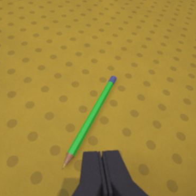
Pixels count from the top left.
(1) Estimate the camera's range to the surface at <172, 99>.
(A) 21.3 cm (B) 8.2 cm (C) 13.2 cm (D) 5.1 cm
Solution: A
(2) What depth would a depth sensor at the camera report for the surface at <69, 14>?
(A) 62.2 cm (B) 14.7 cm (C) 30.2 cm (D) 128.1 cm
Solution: C
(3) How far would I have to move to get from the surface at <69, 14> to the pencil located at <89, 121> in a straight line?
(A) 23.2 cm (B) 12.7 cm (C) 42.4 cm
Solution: A
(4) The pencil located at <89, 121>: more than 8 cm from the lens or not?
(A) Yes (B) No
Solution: A
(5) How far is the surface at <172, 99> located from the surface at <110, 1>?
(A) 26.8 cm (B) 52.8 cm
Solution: A
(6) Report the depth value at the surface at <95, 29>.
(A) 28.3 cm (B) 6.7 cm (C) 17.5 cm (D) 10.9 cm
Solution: A
